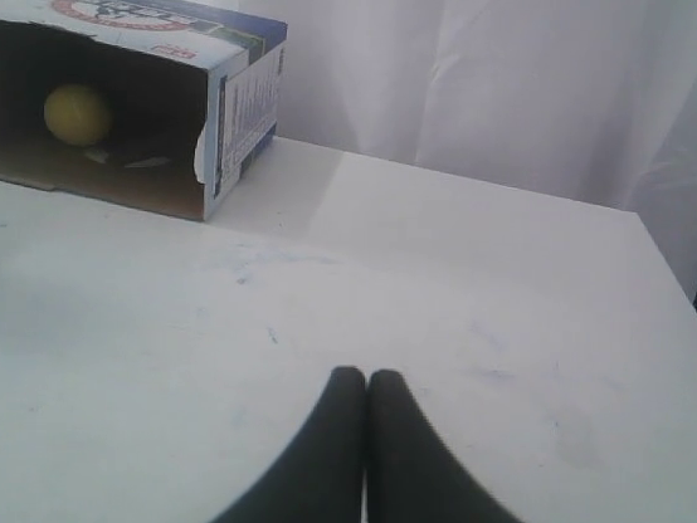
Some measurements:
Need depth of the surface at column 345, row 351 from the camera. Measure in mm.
Maybe 437 millimetres.
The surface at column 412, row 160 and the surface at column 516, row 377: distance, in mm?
468 millimetres or so.
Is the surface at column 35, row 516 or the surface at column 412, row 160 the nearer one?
Closer: the surface at column 35, row 516
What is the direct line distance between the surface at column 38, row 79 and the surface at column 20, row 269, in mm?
It's about 313 millimetres.
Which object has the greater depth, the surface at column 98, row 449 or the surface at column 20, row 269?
That would be the surface at column 20, row 269.
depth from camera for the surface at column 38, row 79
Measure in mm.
Somewhere near 683 millimetres.
